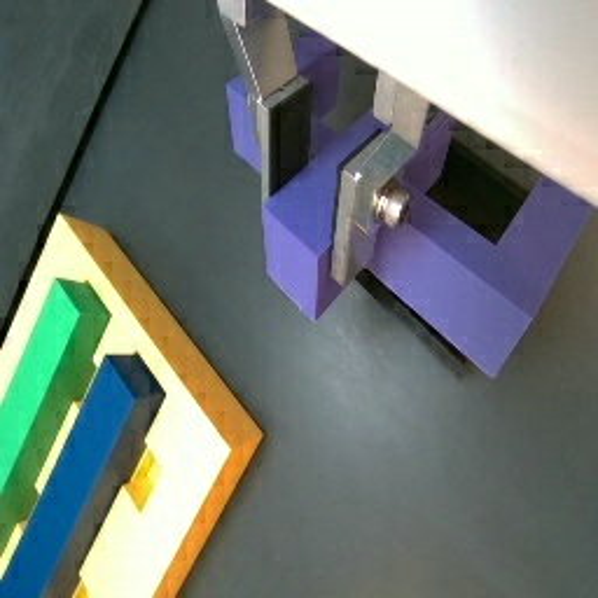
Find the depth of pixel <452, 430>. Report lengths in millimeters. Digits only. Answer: 247
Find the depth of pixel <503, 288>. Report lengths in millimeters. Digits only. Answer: 135
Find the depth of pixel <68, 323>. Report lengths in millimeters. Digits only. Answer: 273
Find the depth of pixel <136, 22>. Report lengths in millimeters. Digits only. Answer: 383
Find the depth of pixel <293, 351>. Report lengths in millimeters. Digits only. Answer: 292
